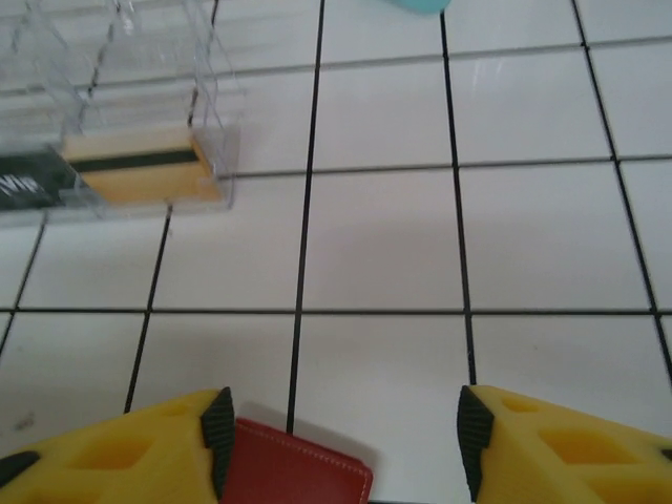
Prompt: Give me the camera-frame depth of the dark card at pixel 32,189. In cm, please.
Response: 28.8 cm

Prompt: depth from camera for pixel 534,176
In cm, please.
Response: 26.5 cm

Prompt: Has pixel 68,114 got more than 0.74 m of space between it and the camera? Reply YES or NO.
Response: NO

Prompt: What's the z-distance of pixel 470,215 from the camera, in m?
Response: 0.261 m

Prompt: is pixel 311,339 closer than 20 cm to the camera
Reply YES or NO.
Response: NO

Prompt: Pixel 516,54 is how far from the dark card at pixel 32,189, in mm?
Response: 363 mm

